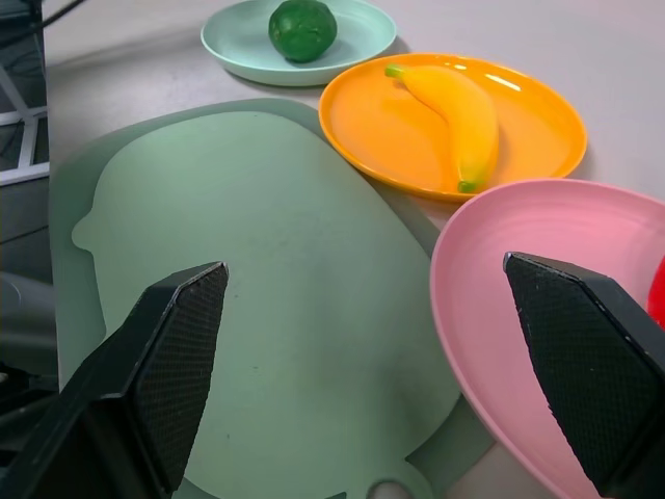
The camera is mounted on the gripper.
What's the distance from my viewpoint to pixel 318,314?
Answer: It's roughly 21.5 cm from the lens.
What's the distance from my viewpoint to pixel 402,436?
Answer: It's roughly 17.3 cm from the lens.
What's the distance from my viewpoint to pixel 288,139?
Answer: It's roughly 31.6 cm from the lens.
